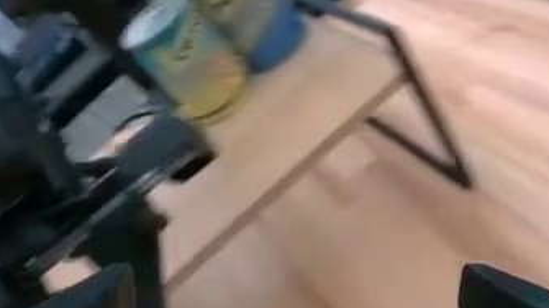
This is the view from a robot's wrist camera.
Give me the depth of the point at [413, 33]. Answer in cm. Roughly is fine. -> The point at [413, 33] sits 66 cm from the camera.
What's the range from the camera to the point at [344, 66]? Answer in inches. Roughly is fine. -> The estimated depth of the point at [344, 66] from the camera is 17 in.
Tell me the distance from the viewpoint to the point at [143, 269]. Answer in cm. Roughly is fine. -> The distance between the lens and the point at [143, 269] is 25 cm.
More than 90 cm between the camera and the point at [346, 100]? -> No.
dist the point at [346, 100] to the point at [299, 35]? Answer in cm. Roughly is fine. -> The actual distance between the point at [346, 100] and the point at [299, 35] is close to 11 cm.
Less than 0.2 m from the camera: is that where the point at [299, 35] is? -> No.
